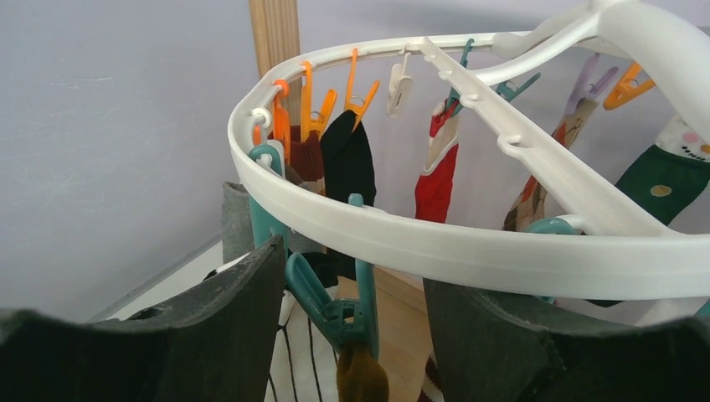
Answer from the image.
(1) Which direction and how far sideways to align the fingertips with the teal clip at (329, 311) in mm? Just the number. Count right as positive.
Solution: -11
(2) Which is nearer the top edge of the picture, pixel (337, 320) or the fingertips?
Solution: the fingertips
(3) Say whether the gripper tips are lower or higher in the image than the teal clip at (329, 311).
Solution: higher
